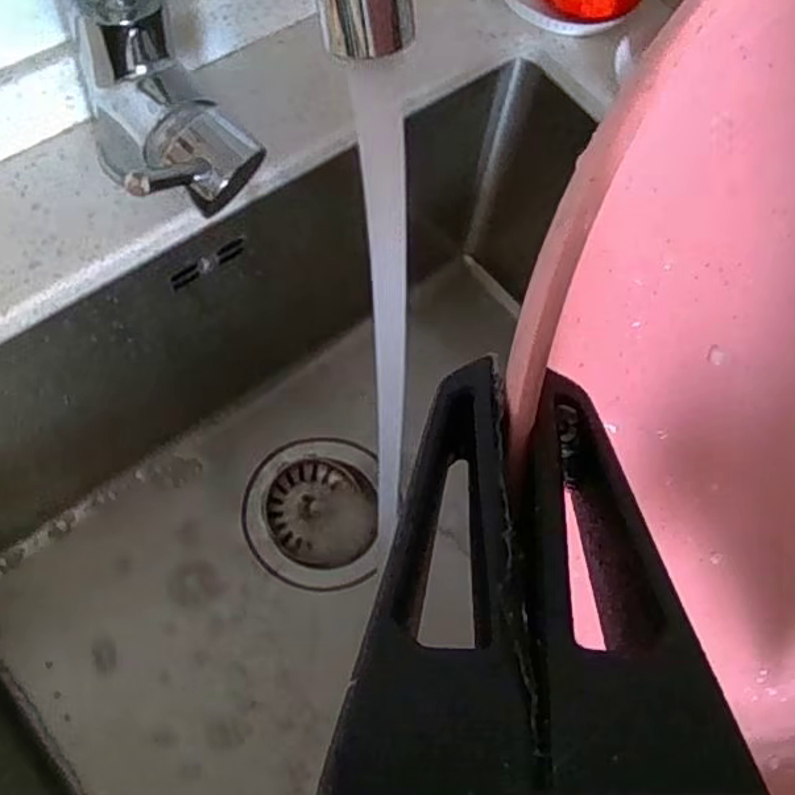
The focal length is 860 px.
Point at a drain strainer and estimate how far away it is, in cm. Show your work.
Pixel: (306, 508)
Opposite edges: (309, 439), (309, 588)
Apparent size = 588 - 439 = 149 px
Actual size: about 11.3 cm
Depth = focal length * actual size / apparent size = 860 * 11.3 / 149 = 65.2 cm
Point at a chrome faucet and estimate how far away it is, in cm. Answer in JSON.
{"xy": [172, 145], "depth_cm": 40.4}
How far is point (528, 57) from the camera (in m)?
0.567
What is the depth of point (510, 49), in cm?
56.5
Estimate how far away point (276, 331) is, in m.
0.621
